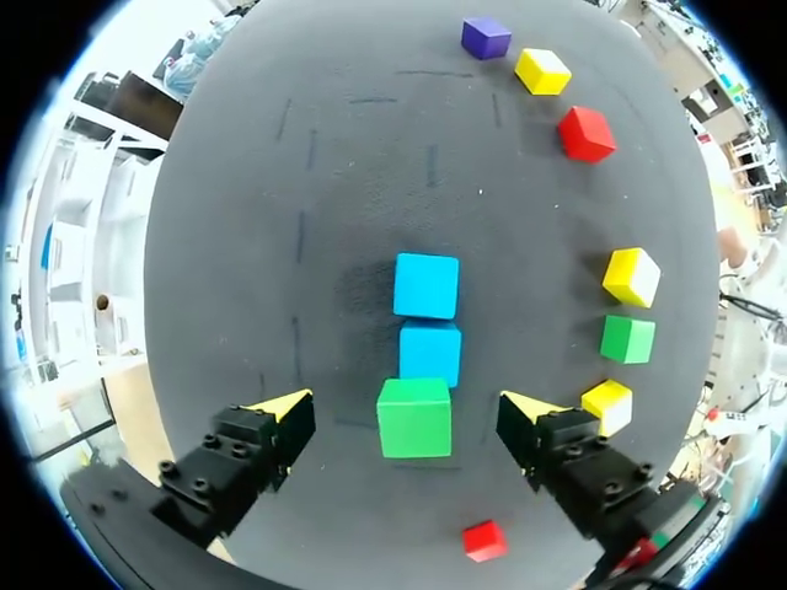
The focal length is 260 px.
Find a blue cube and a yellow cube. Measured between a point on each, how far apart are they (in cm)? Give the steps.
Blue cube: pixel (427, 279), depth ≈ 12.4 cm
Yellow cube: pixel (624, 273), depth ≈ 12.4 cm
Offset across the image ≈ 13.4 cm
Depth offset = 12.4 - 12.4 = 0.0 cm
Total distance = √(offset across the image² + depth offset²) = √(13.4² + 0.0²) = 13.4 cm
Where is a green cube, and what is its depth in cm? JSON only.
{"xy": [413, 406], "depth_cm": 10.1}
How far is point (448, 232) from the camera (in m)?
0.151
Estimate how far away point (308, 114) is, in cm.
15.2
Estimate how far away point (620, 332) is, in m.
0.129
